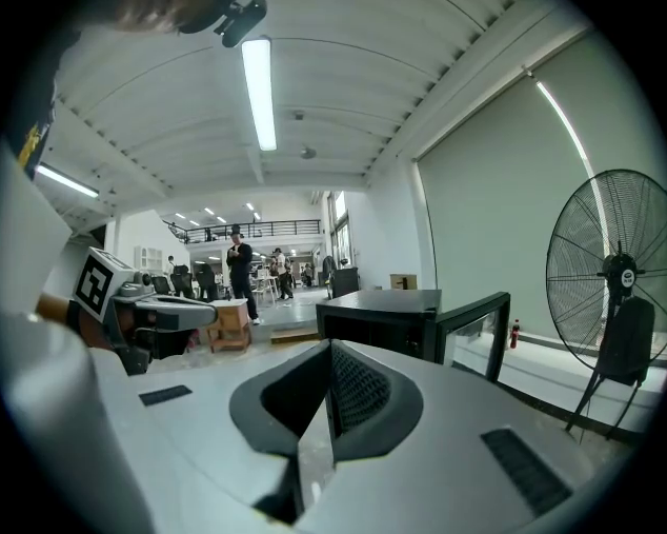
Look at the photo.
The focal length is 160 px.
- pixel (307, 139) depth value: 1.78 m
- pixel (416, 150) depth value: 1.65 m
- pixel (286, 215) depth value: 5.04 m
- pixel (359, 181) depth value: 2.84 m
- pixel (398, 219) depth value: 2.17 m
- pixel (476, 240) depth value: 1.27 m
